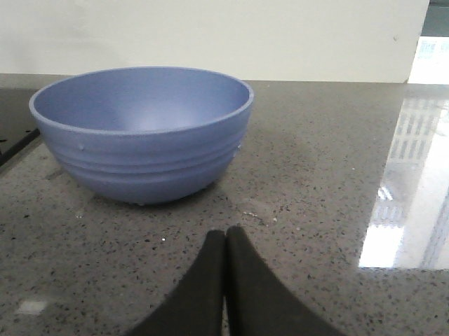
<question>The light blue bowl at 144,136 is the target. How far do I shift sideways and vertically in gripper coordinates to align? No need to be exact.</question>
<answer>left 4 cm; up 2 cm</answer>
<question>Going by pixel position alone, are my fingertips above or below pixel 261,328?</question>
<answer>above</answer>
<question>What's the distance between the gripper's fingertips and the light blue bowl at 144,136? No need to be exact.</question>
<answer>9 cm</answer>
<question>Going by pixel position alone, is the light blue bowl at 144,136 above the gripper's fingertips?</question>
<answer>yes</answer>
